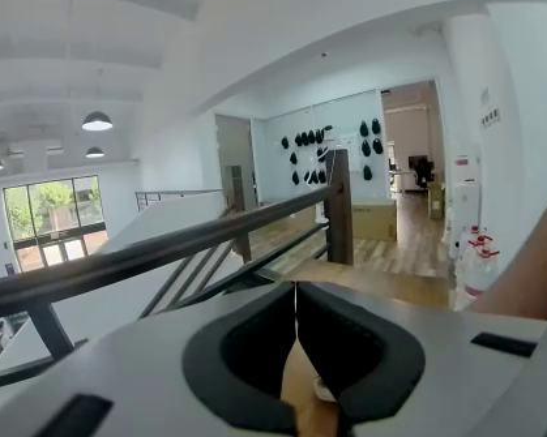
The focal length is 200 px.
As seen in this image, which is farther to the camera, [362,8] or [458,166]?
[458,166]

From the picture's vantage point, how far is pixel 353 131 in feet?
9.205

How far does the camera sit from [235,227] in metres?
0.696

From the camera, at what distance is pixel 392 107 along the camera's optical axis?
421.7 cm

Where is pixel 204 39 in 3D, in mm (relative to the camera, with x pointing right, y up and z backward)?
(-965, 2265, -1868)

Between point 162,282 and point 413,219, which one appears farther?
point 413,219

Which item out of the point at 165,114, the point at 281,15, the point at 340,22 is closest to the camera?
the point at 340,22

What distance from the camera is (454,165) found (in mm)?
1505

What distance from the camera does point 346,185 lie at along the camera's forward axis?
138.9 centimetres

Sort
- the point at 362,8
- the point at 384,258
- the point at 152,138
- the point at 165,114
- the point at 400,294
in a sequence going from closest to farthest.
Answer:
the point at 400,294, the point at 362,8, the point at 384,258, the point at 165,114, the point at 152,138

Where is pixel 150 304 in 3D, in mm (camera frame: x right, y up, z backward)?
(-1155, -840, -1697)

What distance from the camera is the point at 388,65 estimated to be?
2.112 m

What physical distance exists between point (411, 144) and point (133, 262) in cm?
630.6

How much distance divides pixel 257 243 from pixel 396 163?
15.466 feet

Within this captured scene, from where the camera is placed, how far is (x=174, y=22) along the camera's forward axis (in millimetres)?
1908

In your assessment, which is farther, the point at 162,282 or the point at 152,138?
the point at 152,138

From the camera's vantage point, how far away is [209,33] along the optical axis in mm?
1781

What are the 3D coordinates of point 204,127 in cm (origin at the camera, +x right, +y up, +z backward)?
(-116.0, 146.2, -292.6)

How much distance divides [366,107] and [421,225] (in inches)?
84.72

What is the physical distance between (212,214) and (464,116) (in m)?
3.400

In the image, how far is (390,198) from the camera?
267.4 centimetres

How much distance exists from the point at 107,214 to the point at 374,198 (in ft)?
22.654

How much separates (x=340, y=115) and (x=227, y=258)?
2.792m
